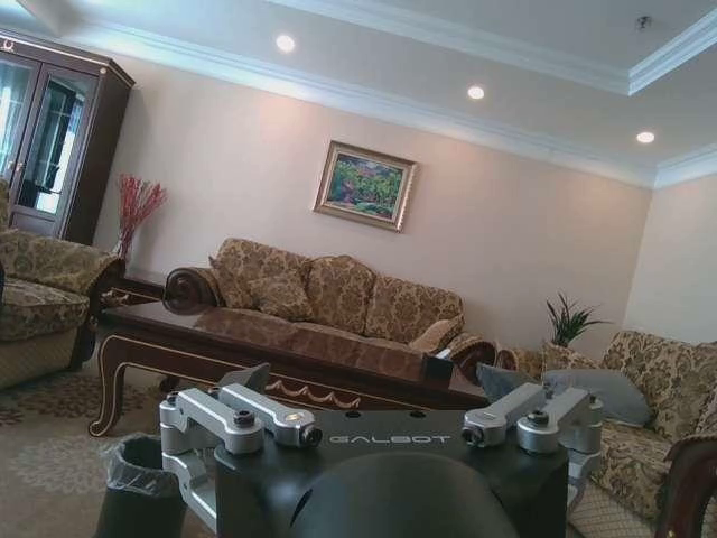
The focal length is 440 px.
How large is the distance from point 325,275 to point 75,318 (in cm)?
183.6

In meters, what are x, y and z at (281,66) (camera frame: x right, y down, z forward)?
(-0.623, -1.775, 3.781)

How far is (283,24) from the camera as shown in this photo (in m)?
3.120

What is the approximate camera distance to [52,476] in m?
1.400

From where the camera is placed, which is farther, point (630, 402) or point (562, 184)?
point (562, 184)

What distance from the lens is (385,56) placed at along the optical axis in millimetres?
3230

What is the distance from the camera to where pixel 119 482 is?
108.6cm

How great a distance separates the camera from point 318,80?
12.514 ft

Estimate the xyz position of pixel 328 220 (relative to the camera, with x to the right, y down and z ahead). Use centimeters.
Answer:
(-21.8, -45.1, 384.5)

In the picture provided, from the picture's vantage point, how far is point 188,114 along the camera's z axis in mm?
3796

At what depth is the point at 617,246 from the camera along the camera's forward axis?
396.6 cm

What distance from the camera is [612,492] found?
5.337 feet

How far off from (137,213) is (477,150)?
298.0 centimetres

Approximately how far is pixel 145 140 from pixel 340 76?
1.767m

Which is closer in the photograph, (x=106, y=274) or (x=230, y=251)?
(x=106, y=274)

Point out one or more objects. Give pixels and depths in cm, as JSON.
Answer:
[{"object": "bin", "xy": [140, 476], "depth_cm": 108.3}]

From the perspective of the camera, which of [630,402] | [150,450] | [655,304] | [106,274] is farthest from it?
[655,304]

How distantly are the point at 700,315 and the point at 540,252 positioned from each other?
1.239m
